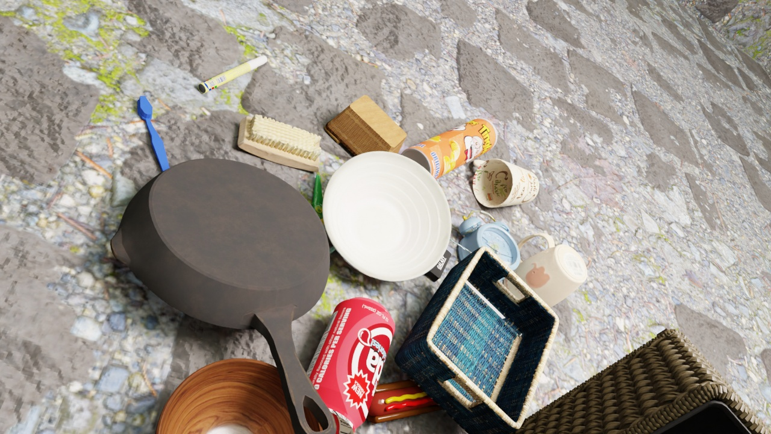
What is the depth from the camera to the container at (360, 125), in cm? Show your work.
Edges: (348, 105), (397, 153)
True size across the view ≈ 10.3 cm
Size in pixels = √((397 - 348)² + (153 - 105)²) = 69 px
Focal length ≈ 550 px
Distance from the camera = focal length · true size / size in pixels = 550 · 10.3 / 69 = 82.1 cm
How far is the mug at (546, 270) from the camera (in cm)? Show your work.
Edges: (522, 238), (574, 291)
True size across the view ≈ 11.3 cm
Size in pixels = √((574 - 522)² + (291 - 238)²) = 74 px
Distance from the camera = focal length · true size / size in pixels = 550 · 11.3 / 74 = 84.0 cm
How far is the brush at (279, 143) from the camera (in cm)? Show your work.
Edges: (239, 125), (320, 154)
True size across the view ≈ 11.7 cm
Size in pixels = √((320 - 239)² + (154 - 125)²) = 86 px
Distance from the camera = focal length · true size / size in pixels = 550 · 11.7 / 86 = 74.8 cm
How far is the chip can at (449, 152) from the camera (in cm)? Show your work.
Edges: (419, 163), (496, 130)
True size across the view ≈ 13.9 cm
Size in pixels = √((496 - 419)² + (163 - 130)²) = 84 px
Distance from the camera = focal length · true size / size in pixels = 550 · 13.9 / 84 = 91.0 cm
